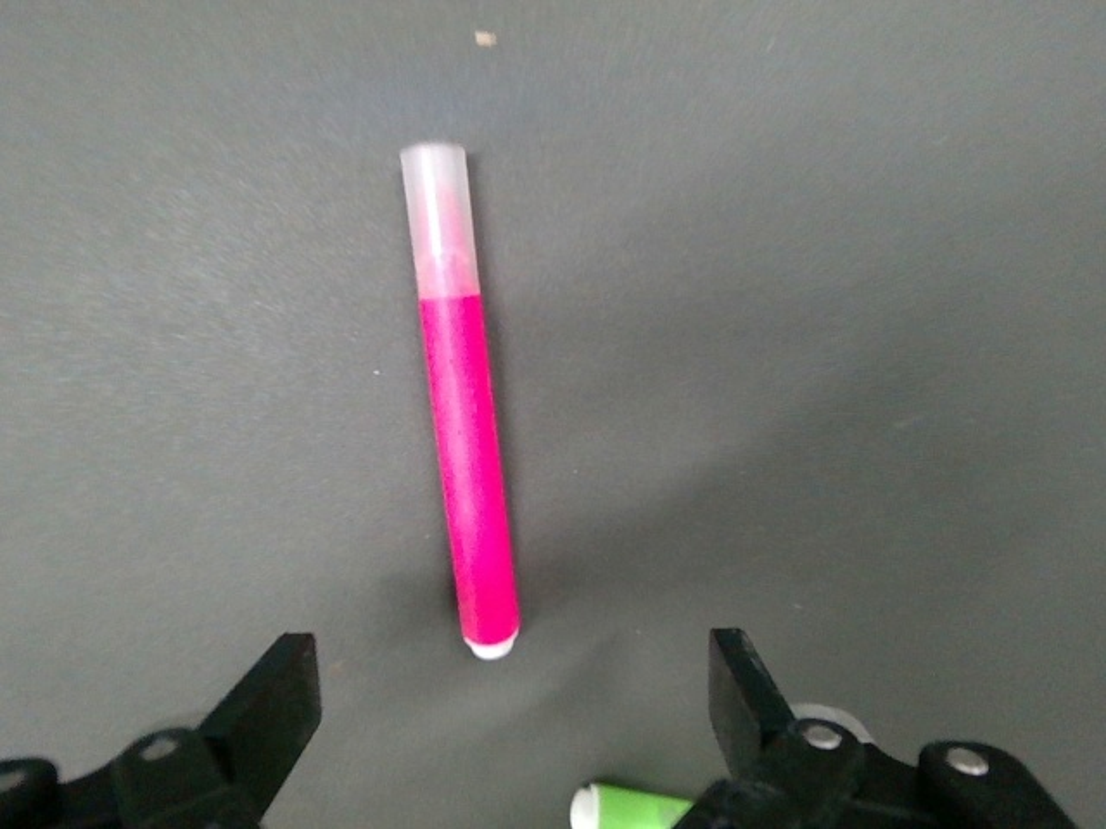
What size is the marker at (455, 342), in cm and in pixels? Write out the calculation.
Actual size ~ 13.3 cm
Edges: (431, 144), (494, 658)
Size in pixels = sqrt((494 - 431)**2 + (658 - 144)**2) = 518 px
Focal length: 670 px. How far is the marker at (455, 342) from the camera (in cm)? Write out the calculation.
Distance from the camera = focal length * actual size / size in pixels = 670 * 13.3 / 518 = 17.2 cm
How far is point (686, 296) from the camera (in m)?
0.178
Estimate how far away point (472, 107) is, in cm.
16.5
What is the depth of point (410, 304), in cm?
17.3
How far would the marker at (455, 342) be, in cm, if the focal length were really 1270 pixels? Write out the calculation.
Distance from the camera = focal length * actual size / size in pixels = 1270 * 13.3 / 518 = 32.6 cm
